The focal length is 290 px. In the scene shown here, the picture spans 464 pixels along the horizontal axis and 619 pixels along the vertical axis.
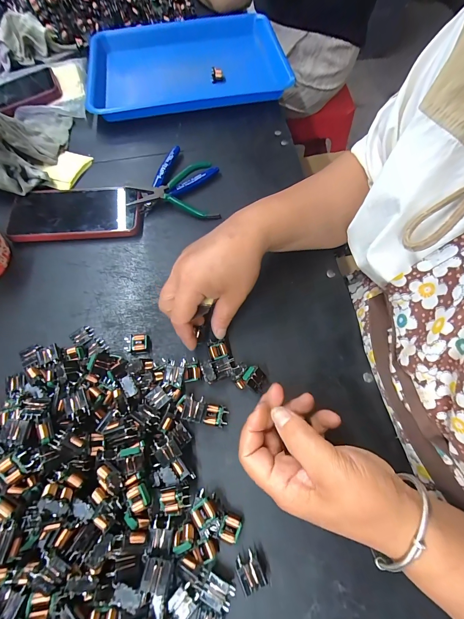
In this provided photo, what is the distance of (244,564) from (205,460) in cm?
8.0

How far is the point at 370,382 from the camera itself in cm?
28.6

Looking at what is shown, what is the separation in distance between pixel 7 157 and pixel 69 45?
333 millimetres

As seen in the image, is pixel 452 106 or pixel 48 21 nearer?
pixel 452 106

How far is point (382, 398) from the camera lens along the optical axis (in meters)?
0.278

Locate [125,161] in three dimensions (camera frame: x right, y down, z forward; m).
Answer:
(-0.158, -0.220, 0.426)

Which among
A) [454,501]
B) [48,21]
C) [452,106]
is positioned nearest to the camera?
[452,106]

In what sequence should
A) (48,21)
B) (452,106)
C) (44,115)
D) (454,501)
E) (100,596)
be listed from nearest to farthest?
(452,106)
(100,596)
(454,501)
(44,115)
(48,21)

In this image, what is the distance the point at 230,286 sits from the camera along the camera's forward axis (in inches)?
10.03

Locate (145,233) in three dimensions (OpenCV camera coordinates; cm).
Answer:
(-11.2, -9.8, 36.7)

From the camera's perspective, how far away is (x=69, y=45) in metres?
0.514

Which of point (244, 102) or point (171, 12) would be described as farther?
point (171, 12)

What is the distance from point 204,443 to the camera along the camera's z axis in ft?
0.866

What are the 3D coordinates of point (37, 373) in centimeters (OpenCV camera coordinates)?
(-18.1, 5.9, 26.7)

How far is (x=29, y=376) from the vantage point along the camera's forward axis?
0.868ft

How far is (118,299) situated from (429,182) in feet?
1.008

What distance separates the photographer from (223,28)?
0.521 metres

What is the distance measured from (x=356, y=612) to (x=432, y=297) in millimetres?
240

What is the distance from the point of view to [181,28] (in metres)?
0.517

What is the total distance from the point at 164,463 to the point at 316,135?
96.5 cm

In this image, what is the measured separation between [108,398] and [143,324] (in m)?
0.085

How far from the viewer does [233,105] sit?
1.490 ft
